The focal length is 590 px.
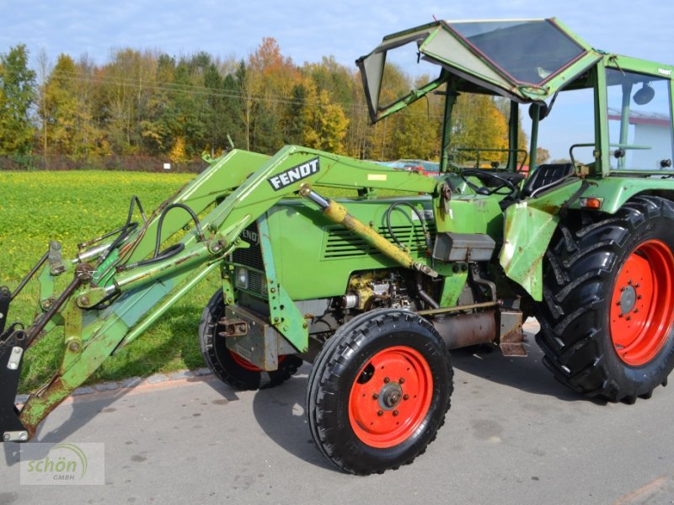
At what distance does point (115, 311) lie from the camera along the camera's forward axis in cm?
299

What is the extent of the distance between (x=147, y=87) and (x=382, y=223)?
2172 inches

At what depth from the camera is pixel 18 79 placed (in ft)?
162

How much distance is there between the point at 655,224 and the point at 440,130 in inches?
76.5

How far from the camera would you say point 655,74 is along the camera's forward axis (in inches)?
182

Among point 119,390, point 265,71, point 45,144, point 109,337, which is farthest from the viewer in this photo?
point 265,71

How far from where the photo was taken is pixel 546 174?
15.0 feet

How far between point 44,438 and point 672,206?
4744 mm

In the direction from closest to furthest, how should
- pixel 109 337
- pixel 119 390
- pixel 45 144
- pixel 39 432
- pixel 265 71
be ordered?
pixel 109 337 → pixel 39 432 → pixel 119 390 → pixel 45 144 → pixel 265 71

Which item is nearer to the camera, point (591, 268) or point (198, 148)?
point (591, 268)

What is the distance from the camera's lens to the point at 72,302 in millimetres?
2846

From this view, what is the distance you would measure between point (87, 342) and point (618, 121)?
3.94 meters

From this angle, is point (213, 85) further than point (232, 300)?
Yes

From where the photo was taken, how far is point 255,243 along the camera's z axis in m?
3.56

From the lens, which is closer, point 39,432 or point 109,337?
point 109,337

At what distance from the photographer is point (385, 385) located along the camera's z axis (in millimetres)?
3404

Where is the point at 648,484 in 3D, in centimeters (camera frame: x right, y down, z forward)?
(174, 130, 328)

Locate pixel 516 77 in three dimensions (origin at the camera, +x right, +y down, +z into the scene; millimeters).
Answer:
(1113, -1086, 3639)

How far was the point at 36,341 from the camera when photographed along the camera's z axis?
289 cm

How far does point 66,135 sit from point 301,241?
2088 inches

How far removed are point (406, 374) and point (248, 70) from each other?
190 ft

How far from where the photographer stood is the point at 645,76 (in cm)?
455

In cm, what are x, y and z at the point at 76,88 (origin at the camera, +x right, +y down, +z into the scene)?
(-2352, -1478, 5281)
